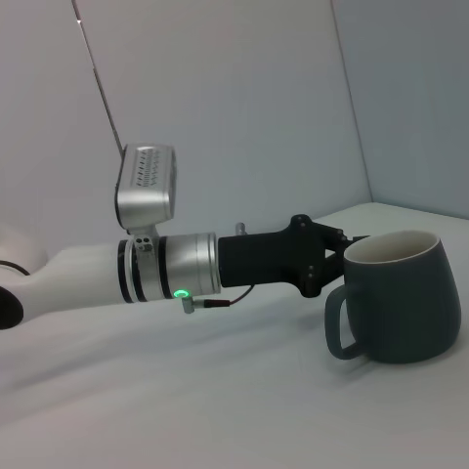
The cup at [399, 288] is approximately four inches in width.
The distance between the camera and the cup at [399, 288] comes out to eighteen inches.
